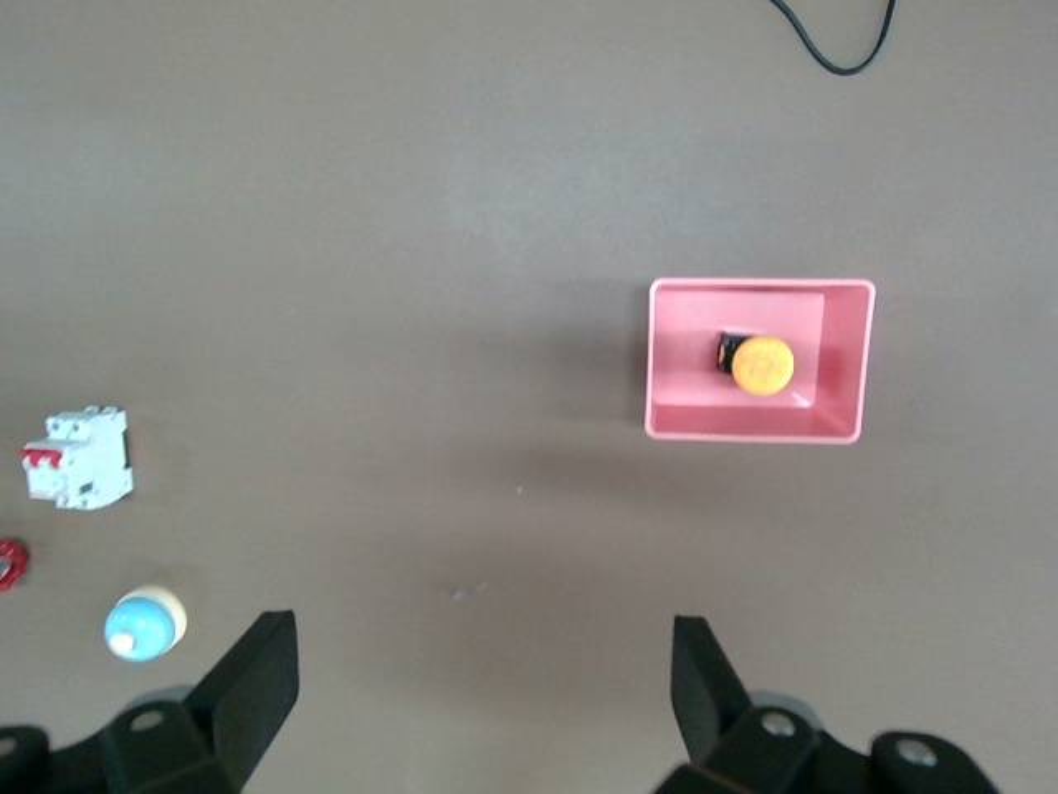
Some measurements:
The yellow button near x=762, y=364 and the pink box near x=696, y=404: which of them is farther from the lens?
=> the pink box
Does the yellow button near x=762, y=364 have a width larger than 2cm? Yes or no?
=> yes
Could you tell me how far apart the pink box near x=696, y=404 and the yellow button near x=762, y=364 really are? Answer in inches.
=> roughly 4.0in
